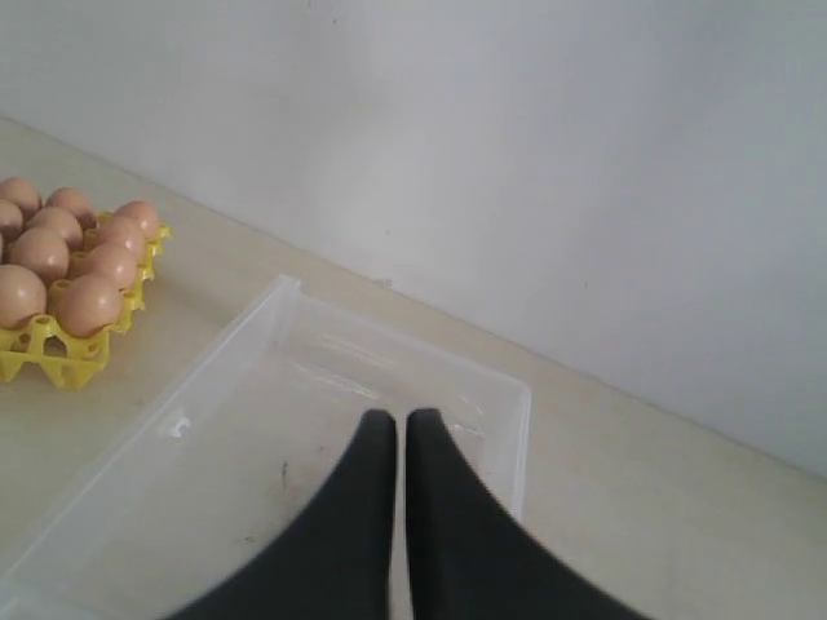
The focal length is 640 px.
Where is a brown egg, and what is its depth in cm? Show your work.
Pixel: (21, 287)
Edge pixels: (23, 268), (23, 324)
Apparent size = 324 − 268 = 56 px
Physical size ≈ 4.2 cm
Depth = focal length × physical size / apparent size = 640 × 4.2 / 56 = 48.0 cm
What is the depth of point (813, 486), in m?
0.655
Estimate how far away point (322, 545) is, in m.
0.074
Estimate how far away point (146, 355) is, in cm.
53.5
